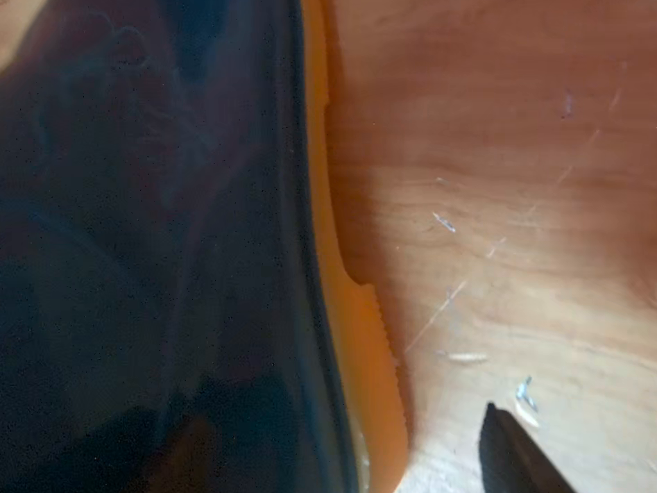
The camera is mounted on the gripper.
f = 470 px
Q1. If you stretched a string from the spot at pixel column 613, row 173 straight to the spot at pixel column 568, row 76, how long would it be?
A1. 1.1 inches

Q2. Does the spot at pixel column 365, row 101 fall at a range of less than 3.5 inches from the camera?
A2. No

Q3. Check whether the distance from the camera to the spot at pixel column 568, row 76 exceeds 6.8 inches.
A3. No

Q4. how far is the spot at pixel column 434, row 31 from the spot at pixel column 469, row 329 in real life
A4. 3.4 inches

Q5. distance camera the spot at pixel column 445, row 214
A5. 5.6 inches

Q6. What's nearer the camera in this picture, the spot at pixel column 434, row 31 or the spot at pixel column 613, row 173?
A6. The spot at pixel column 613, row 173

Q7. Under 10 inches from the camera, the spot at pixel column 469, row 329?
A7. Yes

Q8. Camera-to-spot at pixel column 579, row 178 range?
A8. 4.8 inches

